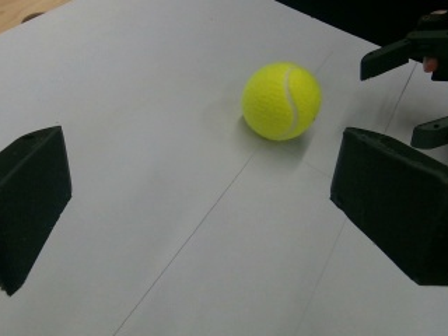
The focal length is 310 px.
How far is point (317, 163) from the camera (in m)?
0.28
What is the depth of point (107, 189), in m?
0.24
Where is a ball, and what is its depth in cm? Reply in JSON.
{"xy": [282, 100], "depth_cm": 23.9}
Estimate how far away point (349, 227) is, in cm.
24.5
